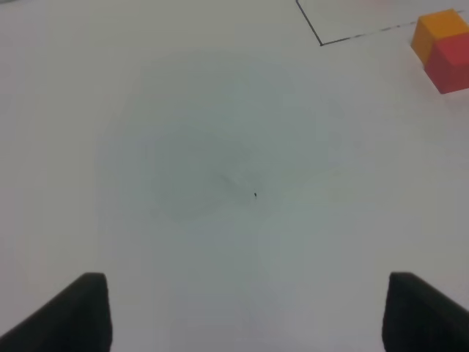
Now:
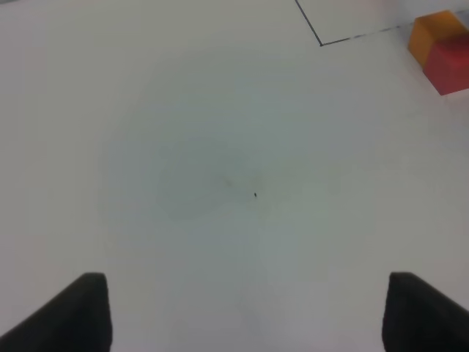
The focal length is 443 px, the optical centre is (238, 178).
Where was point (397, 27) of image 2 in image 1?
[397, 26]
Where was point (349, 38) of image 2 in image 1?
[350, 37]
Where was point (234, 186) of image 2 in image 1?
[234, 186]
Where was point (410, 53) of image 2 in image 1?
[412, 53]
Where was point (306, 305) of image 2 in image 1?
[306, 306]
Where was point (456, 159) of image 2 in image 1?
[458, 159]
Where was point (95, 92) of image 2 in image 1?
[96, 92]
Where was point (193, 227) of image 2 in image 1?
[193, 227]
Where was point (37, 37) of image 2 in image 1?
[38, 37]
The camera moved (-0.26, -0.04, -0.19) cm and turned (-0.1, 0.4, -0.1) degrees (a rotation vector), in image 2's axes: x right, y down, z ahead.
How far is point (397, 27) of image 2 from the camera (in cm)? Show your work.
In image 1: (397, 26)
Lens distortion: small
Without the rotation = (397, 26) rotated by (0.1, -0.4, 0.1) degrees = (394, 26)
Disparity in x = 394 - 397 = -3 px, too small to triangulate
Depth by eye ≈ 54.3 cm
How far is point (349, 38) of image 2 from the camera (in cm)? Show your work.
In image 1: (350, 37)
Lens distortion: small
Without the rotation = (350, 37) rotated by (0.1, -0.4, 0.1) degrees = (347, 37)
Disparity in x = 347 - 349 = -2 px, too small to triangulate
Depth by eye ≈ 53.8 cm
